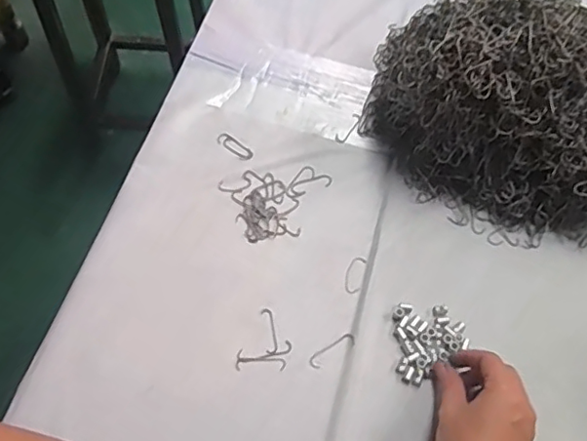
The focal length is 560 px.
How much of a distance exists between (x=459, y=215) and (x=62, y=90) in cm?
129.7

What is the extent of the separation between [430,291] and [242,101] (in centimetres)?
28.6

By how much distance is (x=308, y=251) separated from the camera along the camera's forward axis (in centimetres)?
53.8

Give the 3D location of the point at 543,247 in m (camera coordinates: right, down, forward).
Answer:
(0.248, 0.027, 0.555)

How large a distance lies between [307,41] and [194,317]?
355 millimetres

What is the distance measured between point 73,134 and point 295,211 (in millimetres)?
1142

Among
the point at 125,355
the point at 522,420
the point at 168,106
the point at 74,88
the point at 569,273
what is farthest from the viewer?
the point at 74,88

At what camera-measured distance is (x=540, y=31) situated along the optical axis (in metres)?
0.489

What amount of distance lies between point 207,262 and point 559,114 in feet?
1.139

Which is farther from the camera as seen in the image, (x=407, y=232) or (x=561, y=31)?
(x=407, y=232)

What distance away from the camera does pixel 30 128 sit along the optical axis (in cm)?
152.5

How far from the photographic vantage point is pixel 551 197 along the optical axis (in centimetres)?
54.0

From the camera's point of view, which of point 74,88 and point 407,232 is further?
point 74,88

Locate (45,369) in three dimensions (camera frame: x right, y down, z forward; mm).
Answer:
(-210, 126, 474)

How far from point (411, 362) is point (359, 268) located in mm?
98

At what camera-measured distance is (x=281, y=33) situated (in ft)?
2.187

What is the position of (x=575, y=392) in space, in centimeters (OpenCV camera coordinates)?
(24.8, 15.1, 49.2)

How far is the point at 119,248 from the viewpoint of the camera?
1.733 ft

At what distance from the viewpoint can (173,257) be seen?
1.721 feet

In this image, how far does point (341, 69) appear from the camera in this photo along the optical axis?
64.7 centimetres

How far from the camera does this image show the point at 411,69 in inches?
20.35

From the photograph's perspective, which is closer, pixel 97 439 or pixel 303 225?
pixel 97 439

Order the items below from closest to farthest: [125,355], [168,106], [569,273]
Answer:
1. [125,355]
2. [569,273]
3. [168,106]
